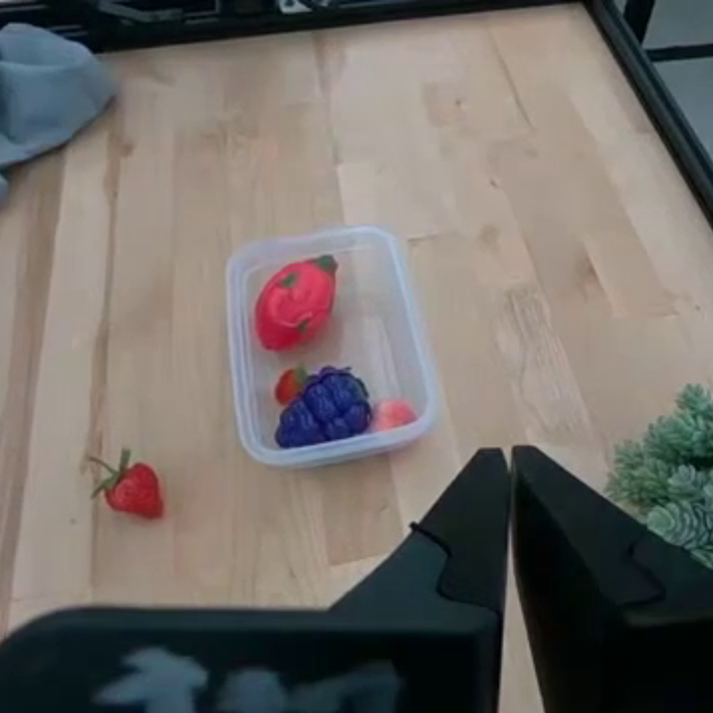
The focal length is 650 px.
Q1. With left and right reversed by mistake, which of the small strawberry at (130, 486) or the red fruit at (294, 298) would be picked as 'the one on the right'?
A1. The small strawberry

Q2. If the arm picks up the small strawberry at (130, 486) and sets it down on the red fruit at (294, 298), is its sideways motion in the image leftward?
A2. No

Q3. If this image loads line by line from the top down, which of the small strawberry at (130, 486) or the red fruit at (294, 298) appears on screen first?
A3. The red fruit

